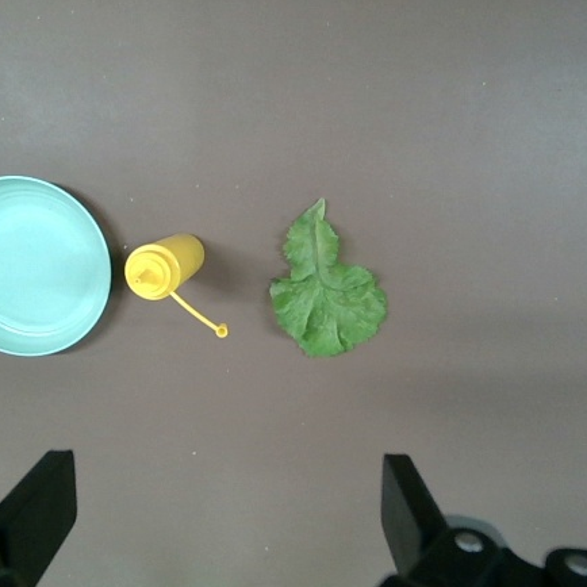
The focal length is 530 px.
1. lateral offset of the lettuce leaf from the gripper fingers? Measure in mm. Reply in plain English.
Roughly 76 mm to the right.
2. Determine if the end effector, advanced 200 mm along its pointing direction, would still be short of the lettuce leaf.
Yes.
